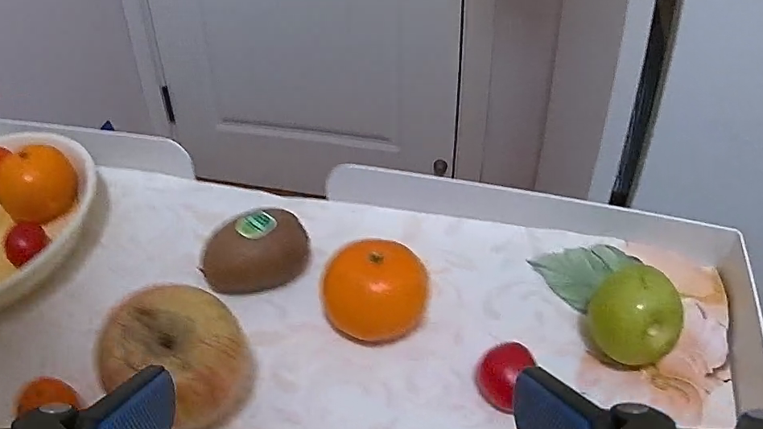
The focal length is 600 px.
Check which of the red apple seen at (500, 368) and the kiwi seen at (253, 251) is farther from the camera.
The kiwi.
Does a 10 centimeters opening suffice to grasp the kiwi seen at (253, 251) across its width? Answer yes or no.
Yes.
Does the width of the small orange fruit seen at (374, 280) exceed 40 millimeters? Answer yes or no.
Yes.
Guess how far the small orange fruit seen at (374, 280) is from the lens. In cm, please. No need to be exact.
30 centimeters.
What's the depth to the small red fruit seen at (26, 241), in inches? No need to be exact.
14 inches.
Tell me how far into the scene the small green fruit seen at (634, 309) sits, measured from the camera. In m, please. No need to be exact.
0.27 meters.
